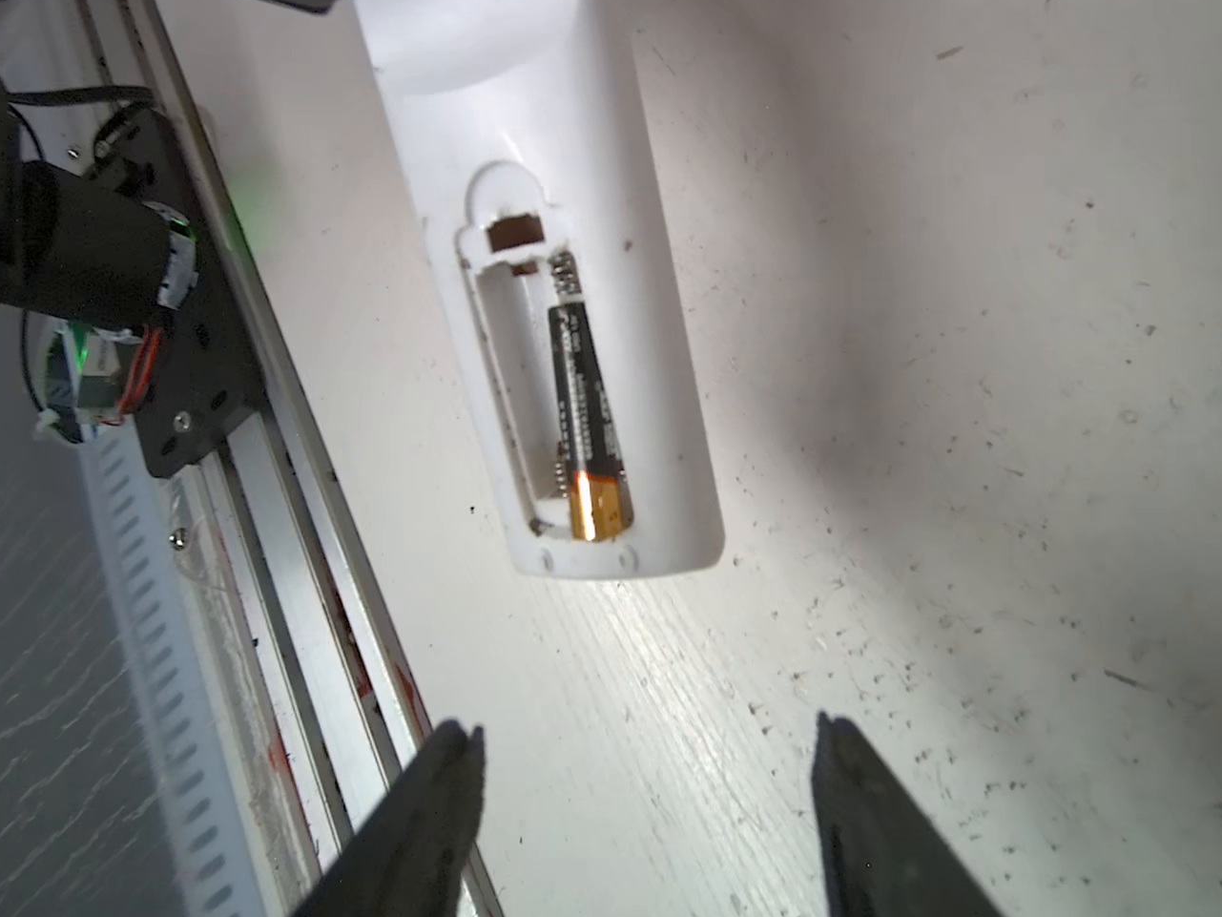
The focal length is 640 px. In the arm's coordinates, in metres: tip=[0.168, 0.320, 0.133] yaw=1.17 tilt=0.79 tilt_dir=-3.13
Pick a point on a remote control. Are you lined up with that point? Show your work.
Remote control: pixel (653, 374)
Spot straight below the gripper: (778, 642)
Gap right in the picture ≈ -0.002 m
Gap up in the picture ≈ 0.056 m
Picture right, in the arm's axes = (cos(yaw), sin(yaw)) = (cos(1.17), sin(1.17)) = (0.390, 0.921)
Picture up, in the arm's axes = (-sin(yaw), cos(yaw)) = (-0.921, 0.390)
Move = gap right × picture right + gap up × picture up = -0.002 × (0.390, 0.921) + 0.056 × (-0.921, 0.390) = (-0.052, 0.020) m
New position = tip + move = (0.168, 0.320) + (-0.052, 0.020) = (0.116, 0.340) m
Length of the move = √((-0.052)² + 0.020²) = 0.056 m
Lined up (within 0.02 m)? 0.056 ≥ 0.02, so no
